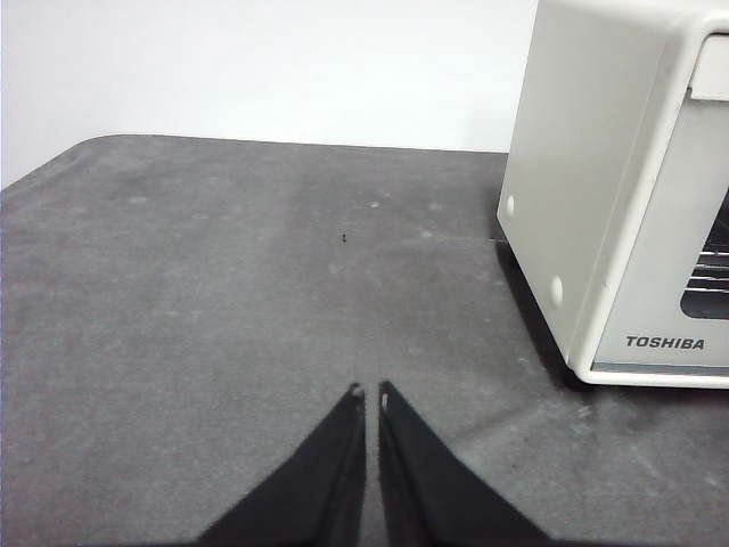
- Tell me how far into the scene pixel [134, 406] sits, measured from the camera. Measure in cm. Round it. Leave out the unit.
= 29
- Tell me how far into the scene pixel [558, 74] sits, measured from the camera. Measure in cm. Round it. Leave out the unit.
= 32
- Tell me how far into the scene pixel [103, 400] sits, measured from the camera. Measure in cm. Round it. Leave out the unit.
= 29
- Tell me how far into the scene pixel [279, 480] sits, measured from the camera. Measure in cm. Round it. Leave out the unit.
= 8
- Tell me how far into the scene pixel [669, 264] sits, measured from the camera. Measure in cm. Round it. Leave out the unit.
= 24
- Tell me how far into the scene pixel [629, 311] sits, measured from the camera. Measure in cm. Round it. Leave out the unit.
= 26
